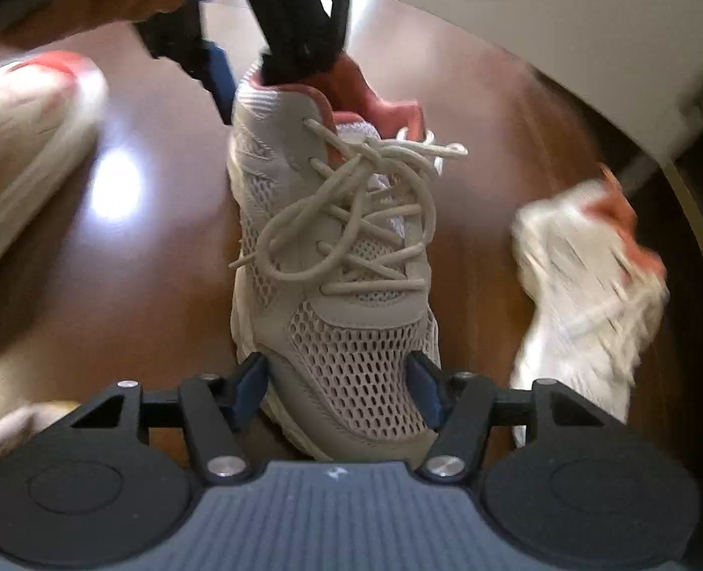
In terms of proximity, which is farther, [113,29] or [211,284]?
[113,29]

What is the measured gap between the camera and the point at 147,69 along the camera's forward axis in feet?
0.86

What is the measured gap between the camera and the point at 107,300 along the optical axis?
0.17 m

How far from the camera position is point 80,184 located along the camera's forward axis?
191mm

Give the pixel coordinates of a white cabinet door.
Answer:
[571, 11]

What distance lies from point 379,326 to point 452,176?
21.9 cm

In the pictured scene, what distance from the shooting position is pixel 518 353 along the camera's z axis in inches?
9.37

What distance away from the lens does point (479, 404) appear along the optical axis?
82 mm

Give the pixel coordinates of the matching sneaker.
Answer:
[592, 292]

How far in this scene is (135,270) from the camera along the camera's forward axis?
180mm

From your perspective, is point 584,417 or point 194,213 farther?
point 194,213

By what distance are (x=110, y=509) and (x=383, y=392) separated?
0.10 m

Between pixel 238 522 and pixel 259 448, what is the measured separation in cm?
12.3

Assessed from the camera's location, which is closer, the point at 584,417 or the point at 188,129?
the point at 584,417

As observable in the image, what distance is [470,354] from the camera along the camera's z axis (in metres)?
0.22

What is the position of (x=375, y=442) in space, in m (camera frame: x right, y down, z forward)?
(0.008, 0.055, 0.122)

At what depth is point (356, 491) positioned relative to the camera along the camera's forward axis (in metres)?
0.05

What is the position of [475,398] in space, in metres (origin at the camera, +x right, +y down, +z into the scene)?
(0.030, 0.028, 0.085)

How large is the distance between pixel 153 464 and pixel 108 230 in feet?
0.60
